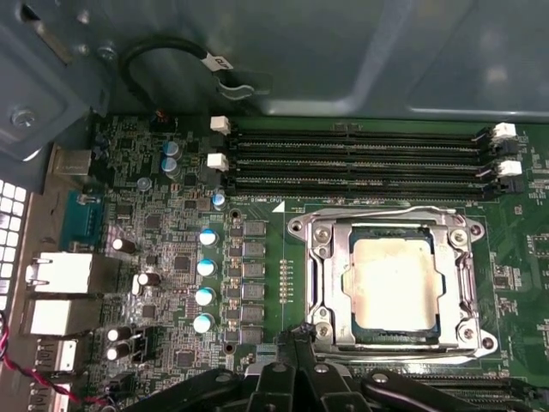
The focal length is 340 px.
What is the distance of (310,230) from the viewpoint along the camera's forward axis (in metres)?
0.175

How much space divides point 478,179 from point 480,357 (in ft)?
0.298

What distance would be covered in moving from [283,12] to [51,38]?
0.267 ft

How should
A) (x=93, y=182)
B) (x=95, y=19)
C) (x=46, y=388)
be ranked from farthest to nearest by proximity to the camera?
(x=93, y=182)
(x=46, y=388)
(x=95, y=19)

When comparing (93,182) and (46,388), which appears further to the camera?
(93,182)

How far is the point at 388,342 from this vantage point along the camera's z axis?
0.537 feet

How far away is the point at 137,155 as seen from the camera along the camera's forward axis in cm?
18.8

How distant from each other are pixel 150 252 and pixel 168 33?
10.4cm

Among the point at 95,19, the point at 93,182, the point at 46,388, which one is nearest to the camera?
the point at 95,19

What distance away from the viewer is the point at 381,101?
0.181 metres

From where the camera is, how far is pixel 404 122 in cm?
19.3

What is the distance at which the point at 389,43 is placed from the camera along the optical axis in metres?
0.139

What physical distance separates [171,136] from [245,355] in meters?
0.124

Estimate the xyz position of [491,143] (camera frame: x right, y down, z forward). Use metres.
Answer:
(0.116, -0.036, 0.179)

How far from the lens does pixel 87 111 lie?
14.3 centimetres

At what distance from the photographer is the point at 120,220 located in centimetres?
18.0

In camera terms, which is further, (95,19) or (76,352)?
(76,352)

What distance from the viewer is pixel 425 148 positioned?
18.8 centimetres

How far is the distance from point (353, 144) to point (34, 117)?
0.482 ft

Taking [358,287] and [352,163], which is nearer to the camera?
[358,287]

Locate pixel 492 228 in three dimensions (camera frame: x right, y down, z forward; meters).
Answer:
(0.118, 0.010, 0.180)

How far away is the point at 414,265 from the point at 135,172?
15.5cm

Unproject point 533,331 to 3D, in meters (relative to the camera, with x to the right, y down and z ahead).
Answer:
(0.131, 0.061, 0.169)
